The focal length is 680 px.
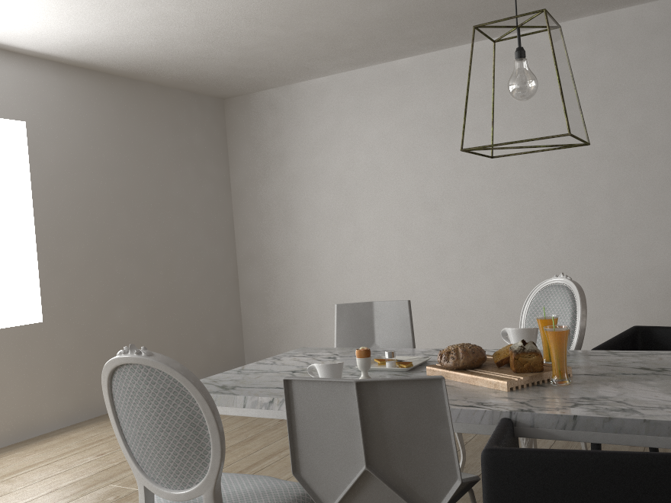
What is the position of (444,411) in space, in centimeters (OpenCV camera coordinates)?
(23, 34, 141)

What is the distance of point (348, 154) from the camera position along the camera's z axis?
5354mm

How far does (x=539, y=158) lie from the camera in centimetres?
463

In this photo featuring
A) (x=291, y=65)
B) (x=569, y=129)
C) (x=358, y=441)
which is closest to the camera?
(x=358, y=441)

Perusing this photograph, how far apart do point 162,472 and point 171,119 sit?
13.5 feet

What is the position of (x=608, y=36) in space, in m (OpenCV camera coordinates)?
(1.75, -1.38, 4.38)

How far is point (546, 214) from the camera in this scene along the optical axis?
4629 mm

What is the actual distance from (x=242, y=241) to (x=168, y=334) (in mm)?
1147

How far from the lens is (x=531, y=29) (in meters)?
4.61

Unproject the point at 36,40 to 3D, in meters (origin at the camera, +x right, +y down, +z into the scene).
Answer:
(-1.77, -1.25, 3.98)

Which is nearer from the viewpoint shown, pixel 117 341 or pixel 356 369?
pixel 356 369

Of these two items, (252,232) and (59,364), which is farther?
(252,232)

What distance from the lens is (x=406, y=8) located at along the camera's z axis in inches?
157

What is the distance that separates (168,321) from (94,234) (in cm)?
94

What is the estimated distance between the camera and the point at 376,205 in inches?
207

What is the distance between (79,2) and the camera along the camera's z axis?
347 cm

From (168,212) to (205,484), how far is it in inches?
153

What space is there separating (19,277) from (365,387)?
140 inches

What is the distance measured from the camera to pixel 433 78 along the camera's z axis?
196 inches

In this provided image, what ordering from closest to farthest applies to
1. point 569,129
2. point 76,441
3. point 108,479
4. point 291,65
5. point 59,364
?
point 569,129
point 108,479
point 76,441
point 59,364
point 291,65

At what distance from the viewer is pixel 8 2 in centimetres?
339

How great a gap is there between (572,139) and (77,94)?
334 cm

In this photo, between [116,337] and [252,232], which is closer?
[116,337]
